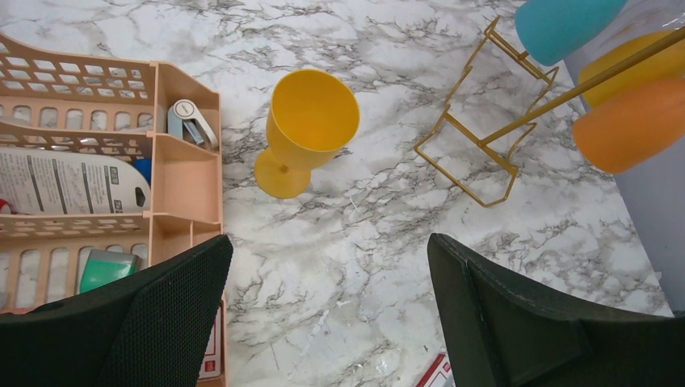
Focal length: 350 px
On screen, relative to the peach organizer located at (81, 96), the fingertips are lower.
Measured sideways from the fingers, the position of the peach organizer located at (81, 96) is 29 centimeters to the left.
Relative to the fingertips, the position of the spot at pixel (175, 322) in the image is lower.
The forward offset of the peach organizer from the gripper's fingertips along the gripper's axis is 26 centimeters.
